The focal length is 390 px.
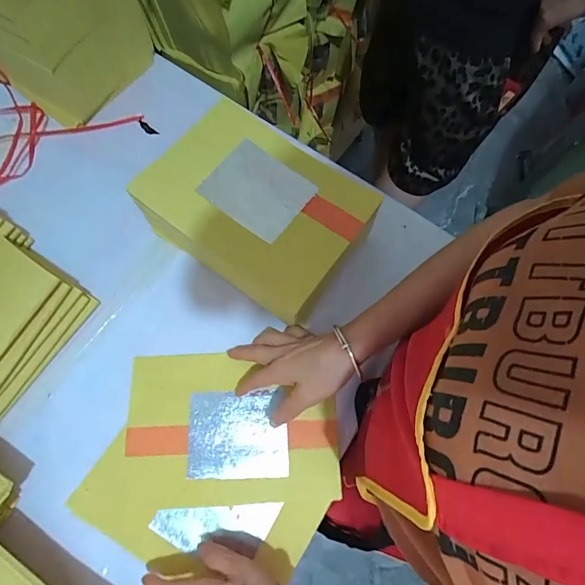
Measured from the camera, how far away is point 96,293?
0.474 m

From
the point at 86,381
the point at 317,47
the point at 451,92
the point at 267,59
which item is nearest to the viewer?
the point at 86,381

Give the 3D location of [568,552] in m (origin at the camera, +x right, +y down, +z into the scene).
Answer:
(0.093, 0.087, 0.130)

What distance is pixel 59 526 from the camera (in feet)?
1.302

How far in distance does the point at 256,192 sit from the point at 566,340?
0.335 m

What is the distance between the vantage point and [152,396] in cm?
43.3

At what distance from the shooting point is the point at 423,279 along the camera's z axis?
345 mm

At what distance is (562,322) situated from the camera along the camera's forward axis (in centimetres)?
17.0

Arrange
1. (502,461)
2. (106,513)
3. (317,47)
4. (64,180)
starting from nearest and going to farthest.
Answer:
(502,461), (106,513), (64,180), (317,47)

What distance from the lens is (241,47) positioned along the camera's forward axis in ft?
2.224

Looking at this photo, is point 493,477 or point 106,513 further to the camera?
point 106,513

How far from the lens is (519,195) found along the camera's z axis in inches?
57.31

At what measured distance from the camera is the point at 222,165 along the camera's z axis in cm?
42.7

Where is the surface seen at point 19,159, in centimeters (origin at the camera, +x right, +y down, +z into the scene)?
(-36.0, -17.5, 51.3)

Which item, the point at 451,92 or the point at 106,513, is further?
the point at 451,92

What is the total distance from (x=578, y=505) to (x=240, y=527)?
0.348 metres

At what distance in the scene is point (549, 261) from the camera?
0.189 metres

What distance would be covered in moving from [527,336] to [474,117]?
0.685 m

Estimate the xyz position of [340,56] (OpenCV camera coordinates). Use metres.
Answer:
(0.136, -0.671, 1.100)

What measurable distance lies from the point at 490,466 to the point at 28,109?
66.0 cm

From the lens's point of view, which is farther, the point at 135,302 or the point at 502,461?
the point at 135,302

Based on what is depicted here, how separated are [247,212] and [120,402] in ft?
0.907

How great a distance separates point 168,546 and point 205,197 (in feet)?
1.192
